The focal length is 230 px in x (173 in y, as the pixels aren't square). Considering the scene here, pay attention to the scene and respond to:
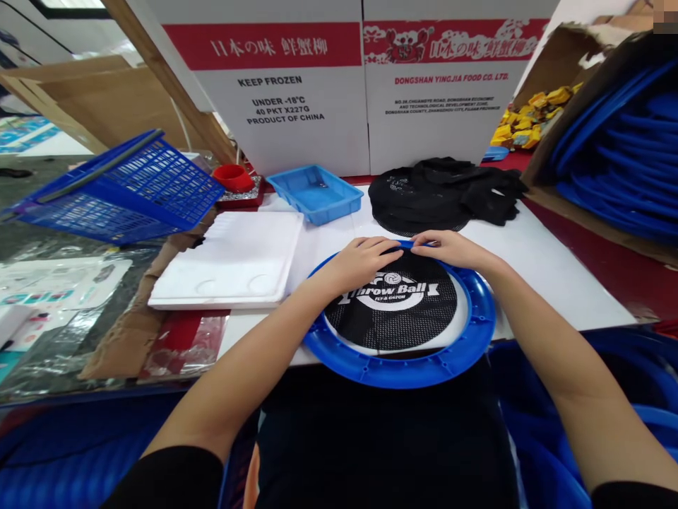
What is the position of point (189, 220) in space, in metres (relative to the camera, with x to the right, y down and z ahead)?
(-0.234, -0.073, 0.415)

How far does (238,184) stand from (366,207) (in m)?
0.304

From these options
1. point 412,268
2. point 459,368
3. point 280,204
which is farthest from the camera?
point 280,204

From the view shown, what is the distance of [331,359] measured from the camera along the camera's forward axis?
0.304m

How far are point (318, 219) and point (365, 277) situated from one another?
0.687 feet

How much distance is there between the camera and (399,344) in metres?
0.317

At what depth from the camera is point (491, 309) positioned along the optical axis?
31.3 cm

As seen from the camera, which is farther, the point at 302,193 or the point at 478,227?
the point at 302,193

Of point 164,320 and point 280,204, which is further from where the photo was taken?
point 280,204

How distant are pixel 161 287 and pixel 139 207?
15.4 centimetres

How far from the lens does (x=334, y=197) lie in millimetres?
537

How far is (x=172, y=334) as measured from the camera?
391 millimetres

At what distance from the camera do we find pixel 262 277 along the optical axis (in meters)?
0.380

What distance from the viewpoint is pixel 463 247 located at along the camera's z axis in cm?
31.8

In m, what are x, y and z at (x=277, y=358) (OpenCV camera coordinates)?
(-0.070, 0.164, 0.292)

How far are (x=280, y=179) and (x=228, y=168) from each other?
0.121 metres

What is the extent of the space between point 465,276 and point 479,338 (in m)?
0.122

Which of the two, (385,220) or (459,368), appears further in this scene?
(385,220)

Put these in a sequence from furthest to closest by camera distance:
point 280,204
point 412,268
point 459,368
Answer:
point 280,204, point 412,268, point 459,368

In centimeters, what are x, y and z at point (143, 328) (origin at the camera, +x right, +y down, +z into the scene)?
(-26.7, 13.7, 37.7)

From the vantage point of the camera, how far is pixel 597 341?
0.489 meters

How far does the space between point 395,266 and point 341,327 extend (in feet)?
0.517

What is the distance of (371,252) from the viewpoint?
0.343 m
